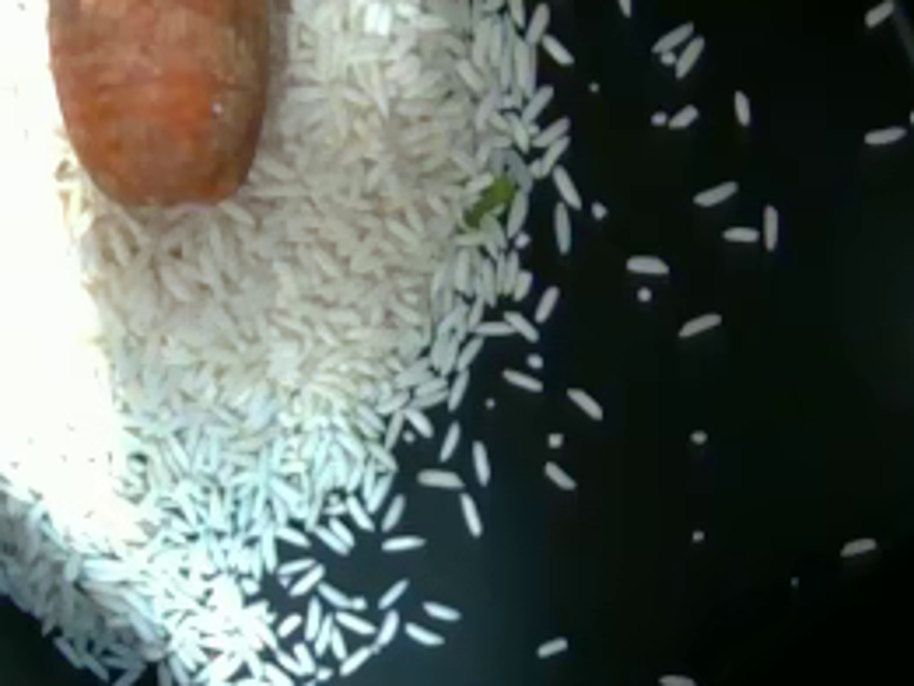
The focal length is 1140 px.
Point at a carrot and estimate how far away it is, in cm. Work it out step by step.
Position in the image: (159, 22)
Edges: (50, 42), (267, 42)
Span in pixels = 267 - 50 = 217 px
Actual span ≈ 2.5 cm
Depth = focal length * actual span / span in pixels = 1140 * 2.5 / 217 = 13.1 cm
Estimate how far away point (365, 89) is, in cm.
16.5
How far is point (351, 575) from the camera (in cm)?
18.5
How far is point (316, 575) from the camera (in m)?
0.18
